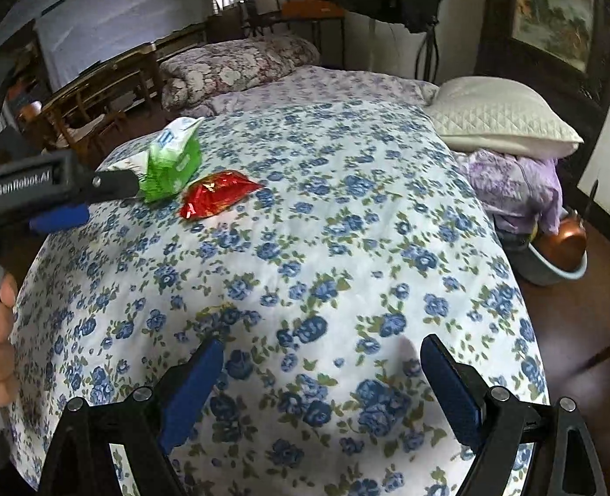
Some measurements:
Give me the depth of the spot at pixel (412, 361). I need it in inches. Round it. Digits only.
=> 4
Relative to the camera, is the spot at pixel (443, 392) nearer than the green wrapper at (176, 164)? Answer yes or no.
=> yes
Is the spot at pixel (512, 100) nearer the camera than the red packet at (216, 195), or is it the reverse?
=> red packet at (216, 195)
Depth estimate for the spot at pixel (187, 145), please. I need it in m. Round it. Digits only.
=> 0.20
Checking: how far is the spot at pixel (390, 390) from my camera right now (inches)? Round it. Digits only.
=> 4
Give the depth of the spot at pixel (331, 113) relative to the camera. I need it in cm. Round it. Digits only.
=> 31
